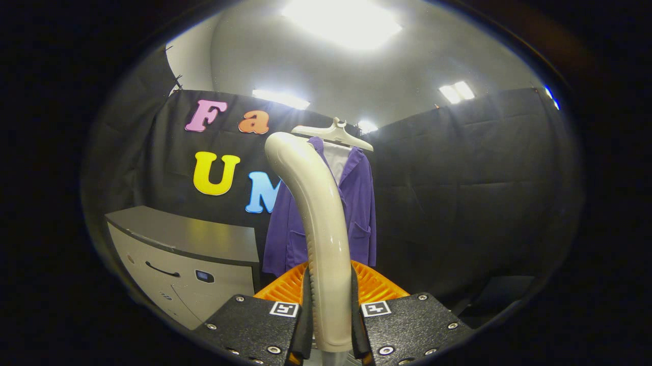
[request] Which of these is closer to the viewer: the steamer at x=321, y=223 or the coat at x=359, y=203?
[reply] The steamer
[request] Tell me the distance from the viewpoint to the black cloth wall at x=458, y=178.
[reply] 69.8 centimeters
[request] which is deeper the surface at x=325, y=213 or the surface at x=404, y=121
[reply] The surface at x=404, y=121
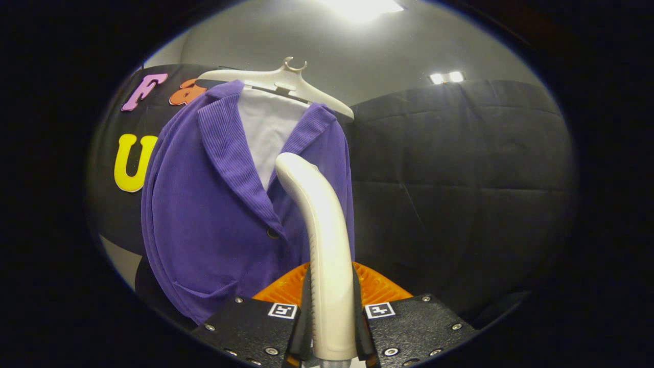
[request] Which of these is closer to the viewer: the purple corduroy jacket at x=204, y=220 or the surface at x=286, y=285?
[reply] The surface at x=286, y=285
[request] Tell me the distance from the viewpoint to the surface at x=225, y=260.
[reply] 18.8 centimeters
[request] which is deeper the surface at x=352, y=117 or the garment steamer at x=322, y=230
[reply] The surface at x=352, y=117
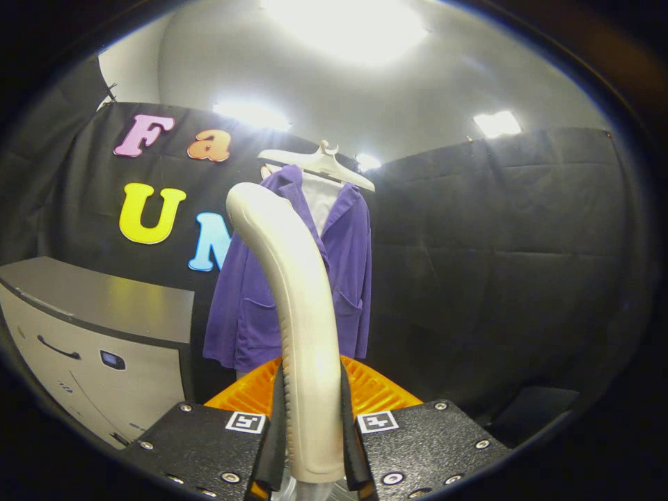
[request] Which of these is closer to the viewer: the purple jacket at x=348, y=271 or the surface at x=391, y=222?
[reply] The purple jacket at x=348, y=271
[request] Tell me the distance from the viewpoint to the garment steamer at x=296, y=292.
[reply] 11.8 centimeters
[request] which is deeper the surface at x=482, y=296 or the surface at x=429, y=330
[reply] The surface at x=429, y=330
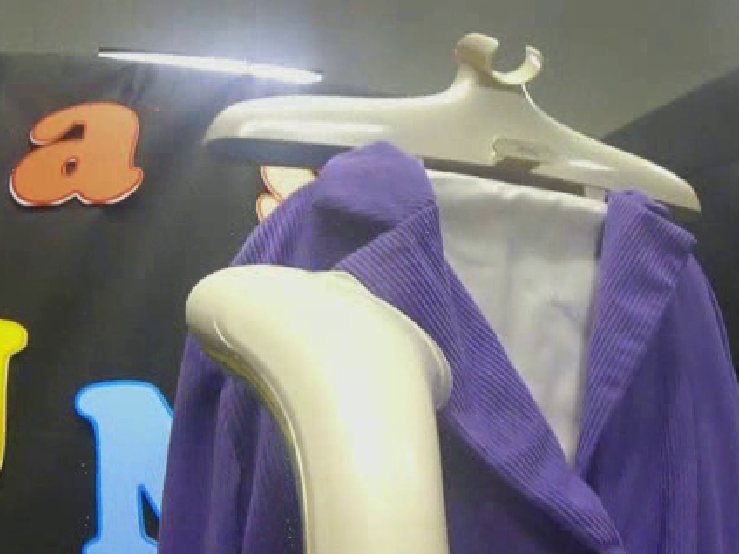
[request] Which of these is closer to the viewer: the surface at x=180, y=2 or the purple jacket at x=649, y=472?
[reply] The purple jacket at x=649, y=472
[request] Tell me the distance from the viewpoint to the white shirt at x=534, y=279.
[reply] 33.9 centimeters
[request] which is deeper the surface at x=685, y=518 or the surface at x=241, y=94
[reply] The surface at x=241, y=94
